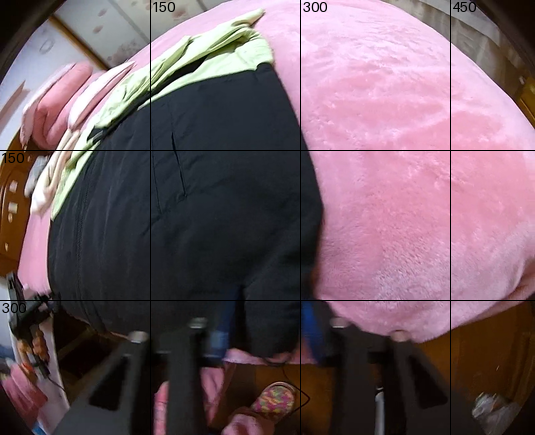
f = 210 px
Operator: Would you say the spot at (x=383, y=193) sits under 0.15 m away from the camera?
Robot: yes
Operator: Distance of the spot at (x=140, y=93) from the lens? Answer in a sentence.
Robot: The z-distance from the camera to the spot at (x=140, y=93) is 0.231 m.
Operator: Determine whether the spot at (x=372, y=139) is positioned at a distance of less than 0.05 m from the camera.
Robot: no
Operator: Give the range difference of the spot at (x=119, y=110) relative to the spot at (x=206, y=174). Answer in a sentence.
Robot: Along the optical axis, the spot at (x=119, y=110) is offset behind the spot at (x=206, y=174) by 0.125 m.
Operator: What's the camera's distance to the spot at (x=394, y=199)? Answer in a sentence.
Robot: The spot at (x=394, y=199) appears at a camera distance of 0.082 m.
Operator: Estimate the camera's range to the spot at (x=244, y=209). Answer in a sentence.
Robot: The spot at (x=244, y=209) lies at roughly 0.104 m from the camera.
